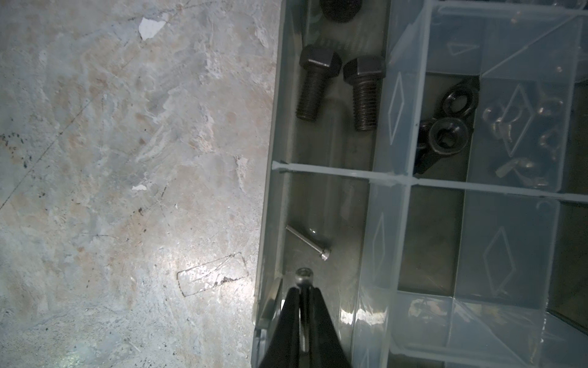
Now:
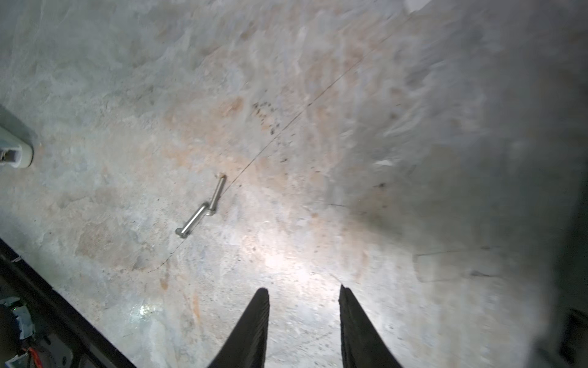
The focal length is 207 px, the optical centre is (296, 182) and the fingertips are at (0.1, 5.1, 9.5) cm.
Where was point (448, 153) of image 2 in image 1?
[192, 173]
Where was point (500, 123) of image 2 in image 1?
[228, 143]
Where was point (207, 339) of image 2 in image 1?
out of view
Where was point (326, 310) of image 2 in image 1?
[105, 344]
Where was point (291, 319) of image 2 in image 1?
[72, 362]
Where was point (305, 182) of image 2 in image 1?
[67, 216]
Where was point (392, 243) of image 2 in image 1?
[156, 265]
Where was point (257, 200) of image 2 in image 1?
[18, 242]
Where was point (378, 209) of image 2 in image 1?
[139, 234]
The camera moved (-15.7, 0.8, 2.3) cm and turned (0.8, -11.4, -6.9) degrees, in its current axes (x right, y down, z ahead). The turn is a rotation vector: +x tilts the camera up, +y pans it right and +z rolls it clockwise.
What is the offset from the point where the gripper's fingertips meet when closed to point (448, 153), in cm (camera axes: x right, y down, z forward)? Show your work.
In image 1: (192, 173)
Lens distortion: small
With the camera's turn undone = (192, 173) rotated by (-0.8, 11.4, 6.9) degrees = (241, 167)
Disparity in x = 241 − 448 = -207 px
Pixels from centre = 241 − 296 = -55 px
Depth = (focal length × move right − pixels from centre × move ahead) ÷ disparity = (207 × (-15.7) − (-55) × 2.3) ÷ (-207) = (-3249.9 − (-126.5)) ÷ (-207) = -3123.4 ÷ (-207) = 15.1 cm
Right of the camera ≈ 11.1 cm
Down from the camera ≈ -1.9 cm
Offset = (right, down, depth) − fingertips = (11.1, -1.9, 15.1) − (0.1, 5.1, 9.5) = (11.0, -7.0, 5.6) cm
Between the fingers? no
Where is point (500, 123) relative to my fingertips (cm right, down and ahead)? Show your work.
In image 1: (228, 143)
Lens distortion: small
With the camera's turn undone = (228, 143) rotated by (-0.8, 11.4, 6.9) degrees = (276, 142)
Disparity in x = 276 − 500 = -224 px
Pixels from centre = 276 − 296 = -20 px
Depth = (focal length × move right − pixels from centre × move ahead) ÷ disparity = (207 × (-15.7) − (-20) × 2.3) ÷ (-224) = (-3249.9 − (-46)) ÷ (-224) = -3203.9 ÷ (-224) = 14.3 cm
Right of the camera ≈ 14.1 cm
Down from the camera ≈ -3.8 cm
Offset = (right, down, depth) − fingertips = (14.1, -3.8, 14.3) − (0.1, 5.1, 9.5) = (14.0, -8.9, 4.8) cm
Between the fingers? no
